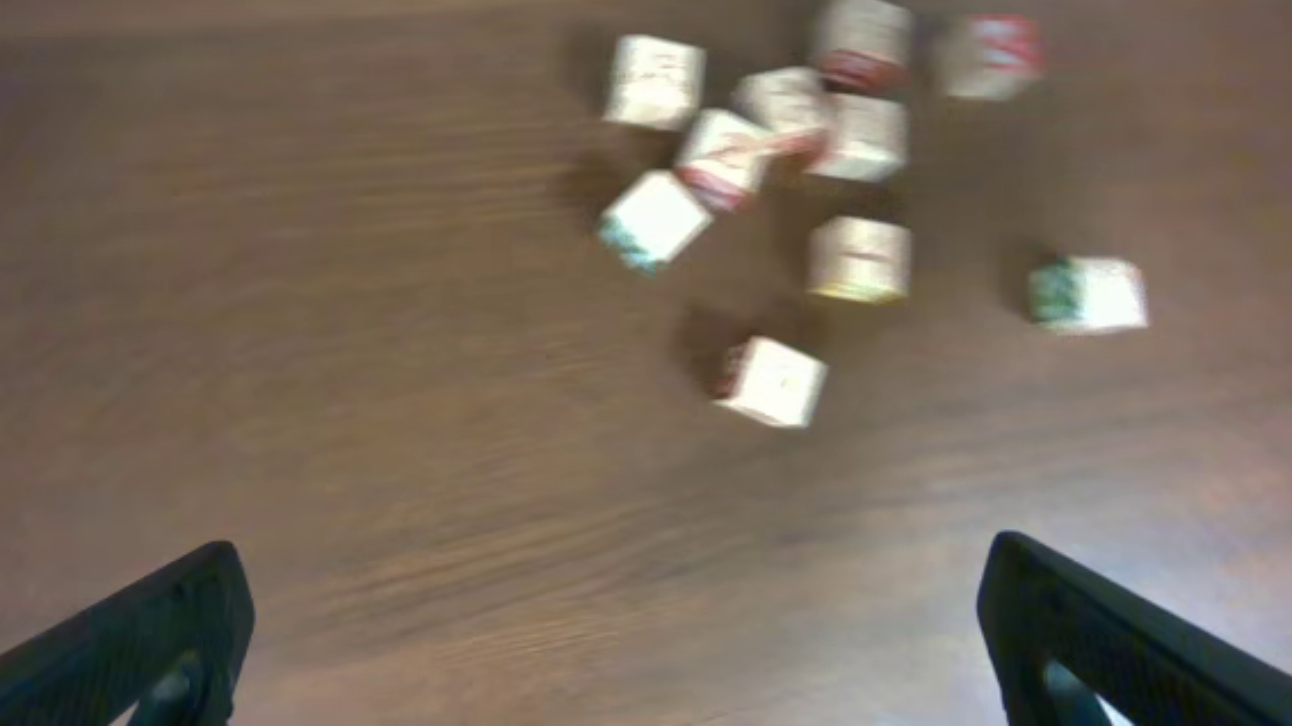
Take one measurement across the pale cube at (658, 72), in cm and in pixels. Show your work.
True size ≈ 3.8 cm
Opposite edges: (649, 125), (664, 40)
Size in pixels = √((664 − 649)² + (125 − 40)²) = 86 px
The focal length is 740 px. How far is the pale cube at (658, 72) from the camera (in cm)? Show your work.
Distance from the camera = focal length × true size ÷ size in pixels = 740 × 3.8 ÷ 86 = 32.7 cm
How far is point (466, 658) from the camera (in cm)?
30.4
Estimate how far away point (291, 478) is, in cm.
30.3
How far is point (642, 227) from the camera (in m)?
0.32
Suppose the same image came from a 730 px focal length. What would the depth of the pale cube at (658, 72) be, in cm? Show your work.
Distance from the camera = focal length × true size ÷ size in pixels = 730 × 3.8 ÷ 86 = 32.3 cm
